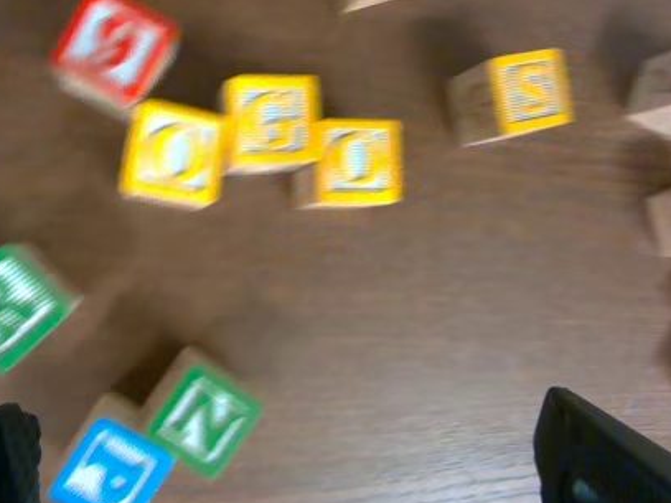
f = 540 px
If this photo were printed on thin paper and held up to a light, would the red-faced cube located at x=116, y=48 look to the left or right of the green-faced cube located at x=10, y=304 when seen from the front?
right
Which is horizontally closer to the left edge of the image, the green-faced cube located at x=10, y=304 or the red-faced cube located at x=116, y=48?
the green-faced cube
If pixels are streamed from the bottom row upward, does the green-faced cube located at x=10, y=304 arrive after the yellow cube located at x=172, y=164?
no
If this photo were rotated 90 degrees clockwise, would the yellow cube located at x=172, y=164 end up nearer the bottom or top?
top
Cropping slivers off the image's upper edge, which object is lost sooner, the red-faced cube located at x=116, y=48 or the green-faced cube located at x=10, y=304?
the red-faced cube
